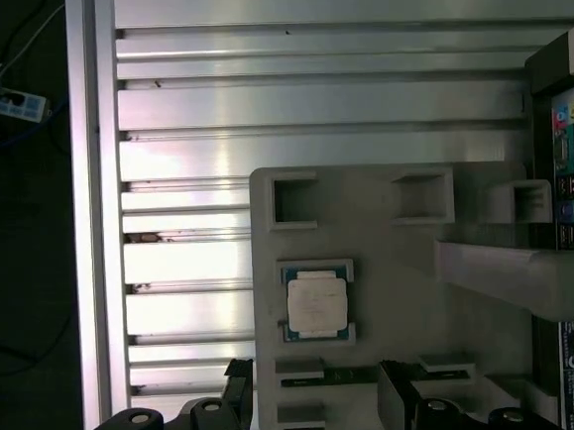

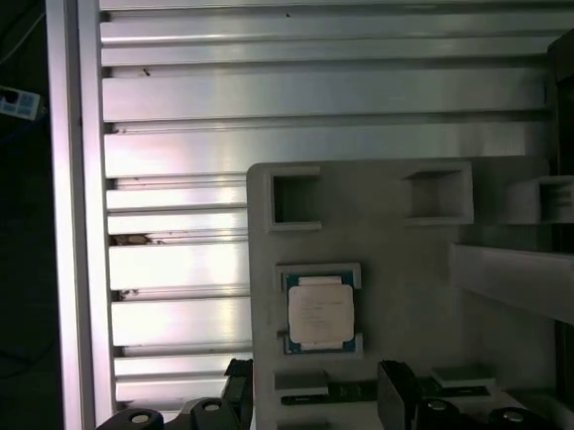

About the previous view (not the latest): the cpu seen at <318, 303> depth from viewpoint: 28 cm
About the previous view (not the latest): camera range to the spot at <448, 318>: 30 cm
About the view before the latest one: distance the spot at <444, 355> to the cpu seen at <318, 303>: 11 cm
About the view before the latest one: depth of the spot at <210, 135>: 31 cm
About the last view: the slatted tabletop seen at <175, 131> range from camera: 28 cm
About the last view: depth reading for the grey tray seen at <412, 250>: 27 cm
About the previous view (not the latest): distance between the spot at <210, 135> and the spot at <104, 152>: 8 cm
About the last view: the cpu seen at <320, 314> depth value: 26 cm
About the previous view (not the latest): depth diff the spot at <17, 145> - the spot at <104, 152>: 81 cm
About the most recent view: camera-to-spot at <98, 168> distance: 28 cm
